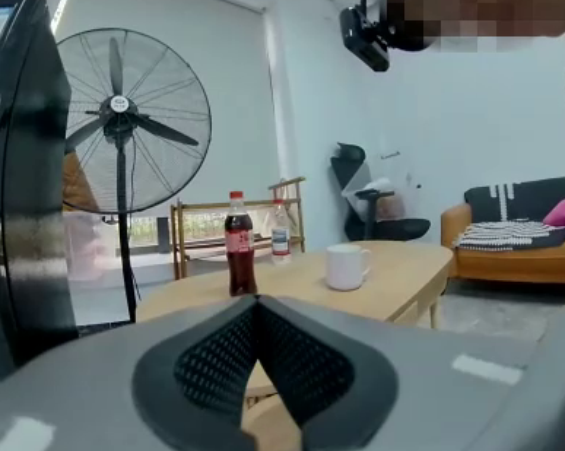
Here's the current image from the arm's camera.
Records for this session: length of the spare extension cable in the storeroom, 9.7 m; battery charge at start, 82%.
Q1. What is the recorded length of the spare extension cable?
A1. The recorded length of the spare extension cable is 9.7 m.

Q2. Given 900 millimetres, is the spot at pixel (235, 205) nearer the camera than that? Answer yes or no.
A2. Yes

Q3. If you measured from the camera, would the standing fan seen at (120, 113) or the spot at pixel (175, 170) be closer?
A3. Looking at the standing fan seen at (120, 113) and the spot at pixel (175, 170), the camera sits closer to the standing fan seen at (120, 113).

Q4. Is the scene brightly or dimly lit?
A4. Brightly lit

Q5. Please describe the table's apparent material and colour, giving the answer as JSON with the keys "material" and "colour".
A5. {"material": "wood", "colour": "light brown"}

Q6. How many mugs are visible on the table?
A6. One mug

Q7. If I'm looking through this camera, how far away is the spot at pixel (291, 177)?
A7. The estimated depth of the spot at pixel (291, 177) from the camera is 1639 millimetres.

